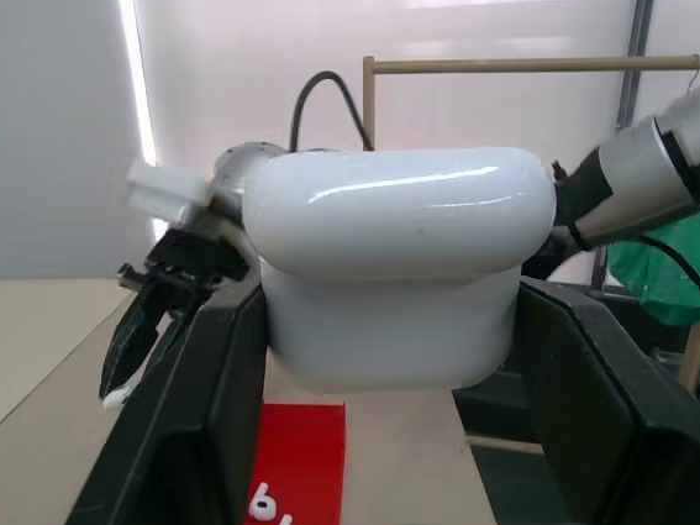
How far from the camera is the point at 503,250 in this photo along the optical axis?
7.7 cm

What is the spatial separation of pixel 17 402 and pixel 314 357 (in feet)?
1.47

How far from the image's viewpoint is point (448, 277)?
0.268 ft

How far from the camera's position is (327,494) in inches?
12.35

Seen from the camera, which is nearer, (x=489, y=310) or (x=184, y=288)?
(x=489, y=310)

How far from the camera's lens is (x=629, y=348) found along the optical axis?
0.07 meters

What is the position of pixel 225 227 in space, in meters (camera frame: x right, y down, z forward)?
(-0.071, -0.020, 0.279)

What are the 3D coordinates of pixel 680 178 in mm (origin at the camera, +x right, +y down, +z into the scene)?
(198, -51, 291)

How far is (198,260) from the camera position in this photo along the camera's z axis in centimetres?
27.8

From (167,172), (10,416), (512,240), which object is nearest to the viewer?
(512,240)

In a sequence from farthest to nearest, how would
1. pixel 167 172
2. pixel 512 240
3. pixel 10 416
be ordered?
1. pixel 10 416
2. pixel 167 172
3. pixel 512 240

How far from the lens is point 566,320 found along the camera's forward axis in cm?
7.7

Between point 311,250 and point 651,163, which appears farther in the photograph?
point 651,163

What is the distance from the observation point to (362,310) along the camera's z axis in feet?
0.29

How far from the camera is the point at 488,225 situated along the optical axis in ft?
0.24

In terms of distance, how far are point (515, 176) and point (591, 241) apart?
1.008 feet

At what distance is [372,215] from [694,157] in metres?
0.29

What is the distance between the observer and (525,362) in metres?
0.09

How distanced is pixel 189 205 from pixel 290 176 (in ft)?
0.61

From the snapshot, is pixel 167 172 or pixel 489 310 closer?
pixel 489 310

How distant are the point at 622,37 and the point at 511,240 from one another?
109.6 cm

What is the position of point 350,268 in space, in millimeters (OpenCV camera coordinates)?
(0, 1, 79)
